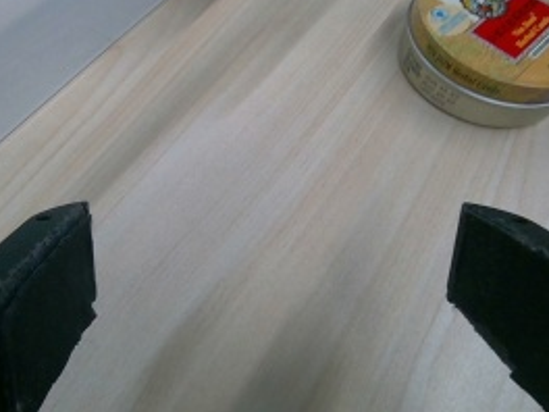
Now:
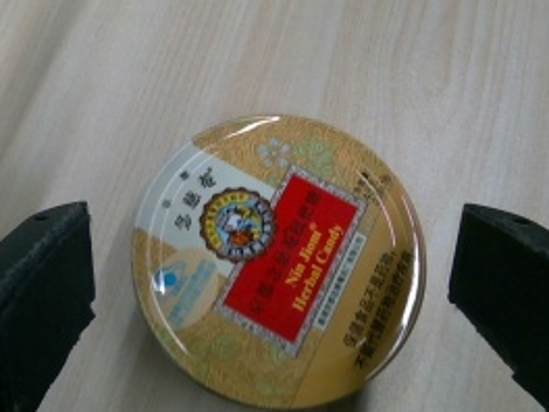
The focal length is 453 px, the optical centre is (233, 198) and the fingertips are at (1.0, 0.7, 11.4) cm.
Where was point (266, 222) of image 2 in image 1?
[501, 5]
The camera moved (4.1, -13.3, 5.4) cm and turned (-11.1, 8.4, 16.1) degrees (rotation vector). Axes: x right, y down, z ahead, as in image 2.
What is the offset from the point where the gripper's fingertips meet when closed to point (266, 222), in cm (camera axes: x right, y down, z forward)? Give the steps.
In image 1: (501, 5)
Lens distortion: small
Corrected for the turn = (501, 5) rotated by (11.1, -8.4, -16.1) degrees = (367, -155)
Shift in y = -155 - 222 = -377 px
Pixels from centre = -155 - 198 = -353 px
Depth = (focal length * move down - pixels from centre * move ahead) / shift = (453 * (-13.3) - (-353) * 5.4) / (-377) = (-6024.9 - (-1906.2)) / (-377) = -4118.7 / (-377) = 10.9 cm
Right of the camera = (x - centre x) * depth / focal length = (266 - 233) * 10.9 / 453 = 0.8 cm
Down from the camera = (y - centre y) * depth / focal length = (222 - 198) * 10.9 / 453 = 0.6 cm
Offset = (right, down, depth) - fingertips = (0.8, 0.6, 10.9) - (1.0, 0.7, 11.4) = (-0.2, -0.1, -0.5) cm
If I closed now, would that point be between the fingertips? yes
